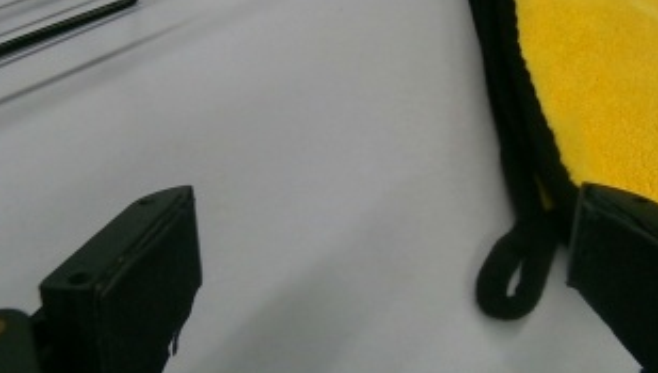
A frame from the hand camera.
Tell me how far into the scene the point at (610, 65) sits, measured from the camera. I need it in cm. 21.1 cm
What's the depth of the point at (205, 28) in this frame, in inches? 8.7 in
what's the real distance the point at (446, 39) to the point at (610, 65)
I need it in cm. 7.7 cm
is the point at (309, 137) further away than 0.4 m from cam no
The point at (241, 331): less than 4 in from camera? no
